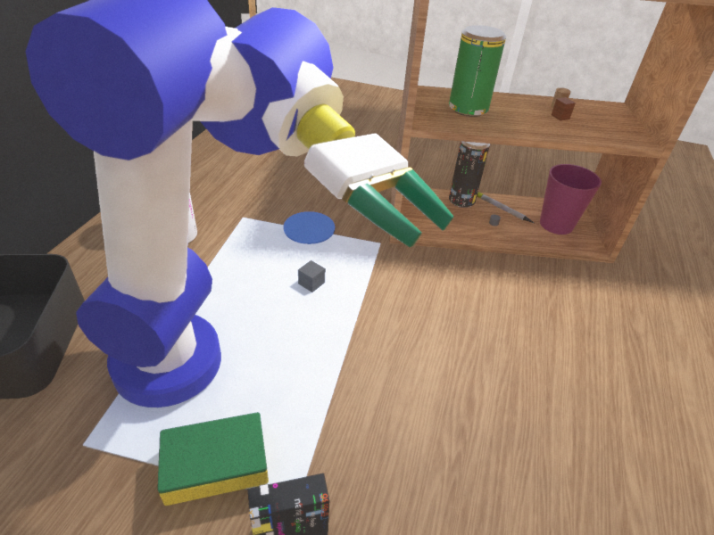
If I'm looking through this camera, how far away is the box near (290, 507)?
0.465 m
Tell me the depth offset from the block near (311, 275) to the can near (468, 173).
0.152 m
How much deeper does the spot at pixel (5, 196) sit in the image than the spot at pixel (240, 481)?
0.346 m
What's the camera's distance to the spot at pixel (595, 353)?
0.739 m
In this image, which is closer: the spot at pixel (63, 19) or the spot at pixel (445, 211)?
the spot at pixel (63, 19)
What distance separates the spot at pixel (658, 111) from the camera?
0.780 m
Does the gap between the lens and the spot at pixel (295, 226) exceed 0.37 m?
yes
